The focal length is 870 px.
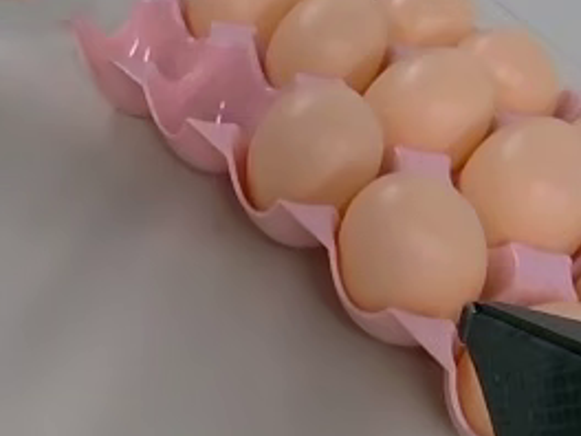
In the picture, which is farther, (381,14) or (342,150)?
(381,14)

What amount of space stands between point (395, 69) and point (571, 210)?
0.073 meters

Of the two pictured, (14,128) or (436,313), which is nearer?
(436,313)

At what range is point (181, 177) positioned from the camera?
0.314 meters

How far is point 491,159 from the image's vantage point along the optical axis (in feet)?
0.892

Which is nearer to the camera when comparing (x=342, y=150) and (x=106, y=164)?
(x=342, y=150)

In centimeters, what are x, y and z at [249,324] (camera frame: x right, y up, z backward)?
(-1.3, -3.3, -26.8)

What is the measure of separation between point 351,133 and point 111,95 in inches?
4.31

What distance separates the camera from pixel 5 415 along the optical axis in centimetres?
22.4

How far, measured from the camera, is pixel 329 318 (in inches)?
10.90

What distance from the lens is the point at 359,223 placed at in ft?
0.809

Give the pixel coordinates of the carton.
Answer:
(166, 71)

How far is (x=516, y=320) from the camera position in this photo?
0.100 m

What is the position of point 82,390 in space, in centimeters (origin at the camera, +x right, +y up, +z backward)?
(-5.8, -4.8, -23.6)

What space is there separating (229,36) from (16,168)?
0.302 feet

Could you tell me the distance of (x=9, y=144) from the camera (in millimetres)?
309

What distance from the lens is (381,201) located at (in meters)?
0.245

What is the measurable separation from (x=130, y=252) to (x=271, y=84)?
8.4cm
